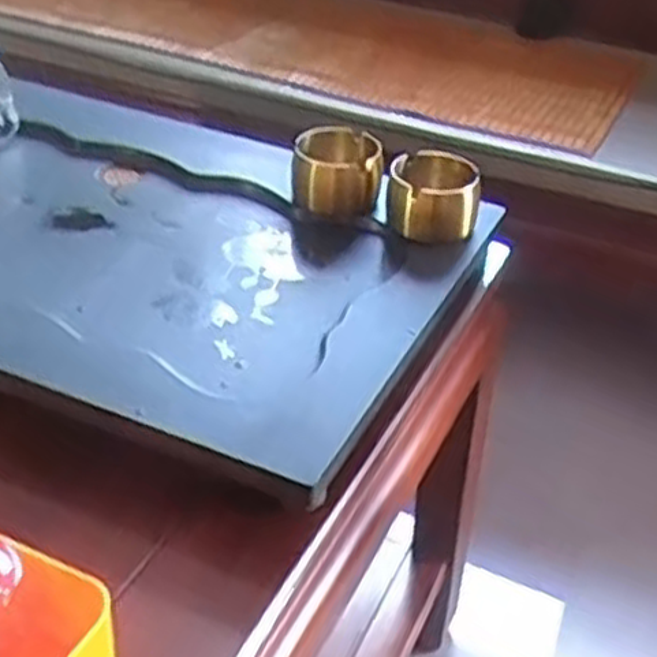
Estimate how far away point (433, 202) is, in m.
0.785
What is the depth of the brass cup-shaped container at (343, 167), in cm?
83.2
